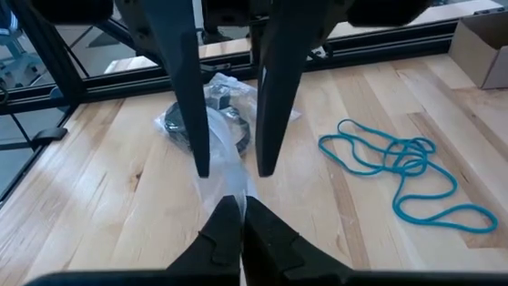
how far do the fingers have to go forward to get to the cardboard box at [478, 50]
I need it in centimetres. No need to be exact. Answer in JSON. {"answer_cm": 29}
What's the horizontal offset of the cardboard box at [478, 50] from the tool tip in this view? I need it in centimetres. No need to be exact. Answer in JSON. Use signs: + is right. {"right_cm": 31}
